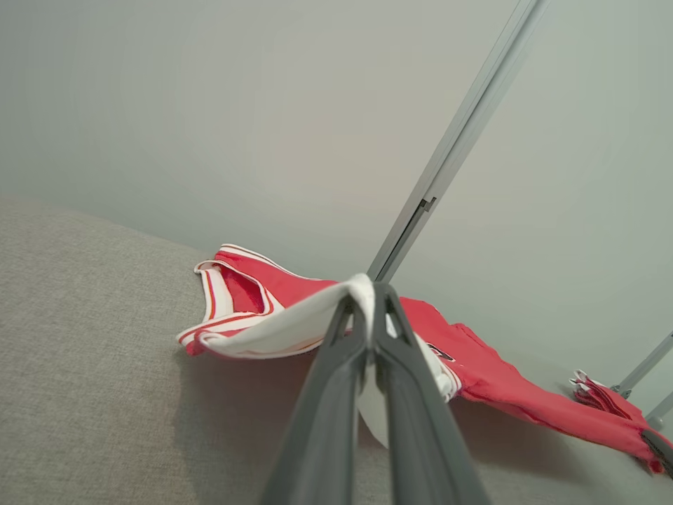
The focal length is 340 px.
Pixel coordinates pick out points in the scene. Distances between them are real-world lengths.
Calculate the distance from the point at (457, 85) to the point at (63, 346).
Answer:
0.670 m
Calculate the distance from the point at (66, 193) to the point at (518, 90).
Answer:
0.847 m
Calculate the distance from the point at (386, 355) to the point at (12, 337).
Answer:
0.255 m
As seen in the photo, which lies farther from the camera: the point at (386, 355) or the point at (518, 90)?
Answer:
The point at (518, 90)
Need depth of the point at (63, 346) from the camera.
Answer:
0.230 m
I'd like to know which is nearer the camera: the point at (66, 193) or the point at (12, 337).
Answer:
The point at (12, 337)
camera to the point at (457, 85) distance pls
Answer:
0.624 m
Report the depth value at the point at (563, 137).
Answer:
0.685 m
